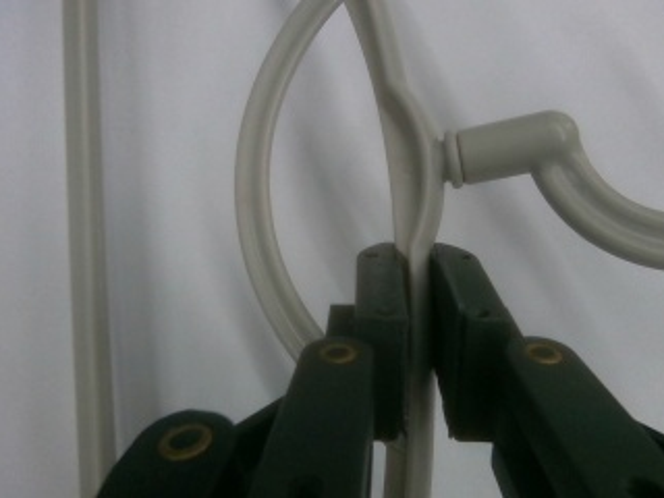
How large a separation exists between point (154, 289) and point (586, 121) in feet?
0.566

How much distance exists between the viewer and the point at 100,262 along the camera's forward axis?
15.0cm

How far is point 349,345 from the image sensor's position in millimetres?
66

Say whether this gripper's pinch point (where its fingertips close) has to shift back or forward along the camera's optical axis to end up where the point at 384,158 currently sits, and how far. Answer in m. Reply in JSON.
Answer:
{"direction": "forward", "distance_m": 0.052}

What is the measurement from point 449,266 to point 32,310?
13.2 cm

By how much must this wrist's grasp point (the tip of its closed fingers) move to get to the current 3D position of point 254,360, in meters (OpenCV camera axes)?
(-0.044, 0.030, 0.038)

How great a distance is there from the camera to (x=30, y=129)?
15.5 centimetres

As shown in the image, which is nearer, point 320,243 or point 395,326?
point 395,326

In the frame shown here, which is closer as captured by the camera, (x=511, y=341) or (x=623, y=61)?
(x=511, y=341)

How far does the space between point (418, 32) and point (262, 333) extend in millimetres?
127

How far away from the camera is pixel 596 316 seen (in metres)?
0.160

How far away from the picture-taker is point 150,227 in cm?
15.4

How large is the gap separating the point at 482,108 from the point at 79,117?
0.142 m

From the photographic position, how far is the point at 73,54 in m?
0.160

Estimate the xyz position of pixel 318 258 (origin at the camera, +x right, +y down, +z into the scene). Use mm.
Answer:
(-4, 3, 156)

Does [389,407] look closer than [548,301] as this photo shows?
Yes

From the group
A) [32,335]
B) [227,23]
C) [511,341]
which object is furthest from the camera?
[227,23]

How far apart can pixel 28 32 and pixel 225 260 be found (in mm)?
102

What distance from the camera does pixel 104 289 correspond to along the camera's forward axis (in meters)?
0.149

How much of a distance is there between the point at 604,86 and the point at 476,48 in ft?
0.185

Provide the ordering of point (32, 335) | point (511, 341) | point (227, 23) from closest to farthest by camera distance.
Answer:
1. point (511, 341)
2. point (32, 335)
3. point (227, 23)

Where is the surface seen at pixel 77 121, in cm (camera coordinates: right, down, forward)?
(-8.4, -4.2, 15.7)

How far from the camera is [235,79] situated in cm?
16.3

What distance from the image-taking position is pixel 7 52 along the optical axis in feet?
0.520

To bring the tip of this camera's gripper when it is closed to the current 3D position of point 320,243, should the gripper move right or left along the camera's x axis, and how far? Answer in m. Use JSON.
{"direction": "left", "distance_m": 0.022}

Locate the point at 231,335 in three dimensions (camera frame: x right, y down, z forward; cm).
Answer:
(-3.2, 2.8, 15.0)

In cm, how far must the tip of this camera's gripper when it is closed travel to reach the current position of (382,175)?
6.1
